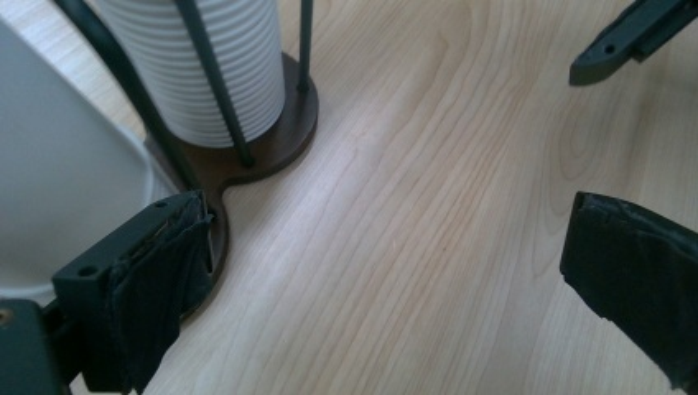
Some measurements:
(1) So how far away from us is the surface at [165, 297] in this picture, in centimeters? Format: JSON
Solution: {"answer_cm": 7.0}
(2) Report the point-to-point distance between the surface at [58, 84] and the surface at [394, 74]. [centimeters] Format: JSON
Solution: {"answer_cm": 20.7}
(3) how far away is the surface at [165, 81] from the camera in this shot
[centimeters] Format: JSON
Solution: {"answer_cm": 16.4}
(4) In this photo, does the surface at [58, 84] lie less than 4.7 centimeters from the point the shot was taken from? Format: JSON
Solution: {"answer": false}
(5) How far does the camera sit from the surface at [601, 298], in centimeters? Format: JSON
Solution: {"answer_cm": 7.7}
(6) Which is at less depth: the surface at [12, 288] or the surface at [493, 129]? Format: JSON
Solution: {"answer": "surface at [12, 288]"}
(7) Give the depth of the surface at [394, 74] relative to the camera. [centimeters] Format: JSON
Solution: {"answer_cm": 26.2}
